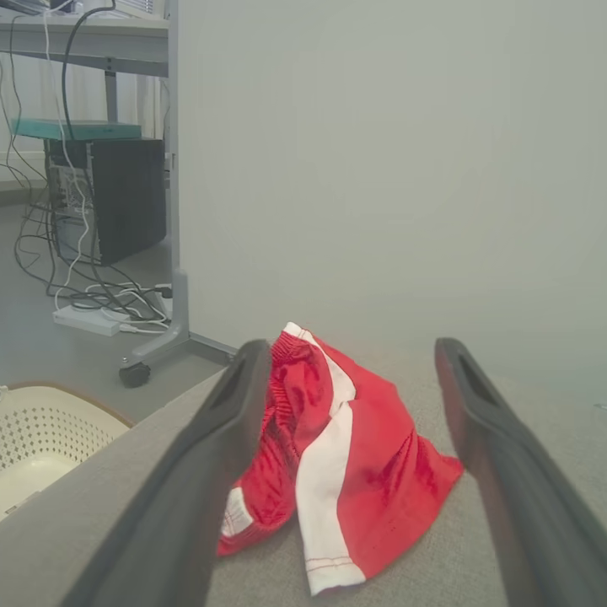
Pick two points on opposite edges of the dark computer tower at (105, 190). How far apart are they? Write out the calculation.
Physical size ≈ 45.8 cm
Endpoints: (104, 139), (107, 264)
Apparent size = sqrt((107 - 104)^2 + (264 - 139)^2) = 125 px
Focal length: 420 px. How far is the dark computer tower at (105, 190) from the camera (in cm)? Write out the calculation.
Distance = focal length * physical size / apparent size = 420 * 45.8 / 125 = 153.9 cm
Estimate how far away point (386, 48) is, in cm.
65.8
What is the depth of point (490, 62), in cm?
61.0
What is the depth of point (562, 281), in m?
0.672
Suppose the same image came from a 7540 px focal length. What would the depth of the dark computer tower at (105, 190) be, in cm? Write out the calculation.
Distance = focal length * physical size / apparent size = 7540 * 45.8 / 125 = 2762.7 cm
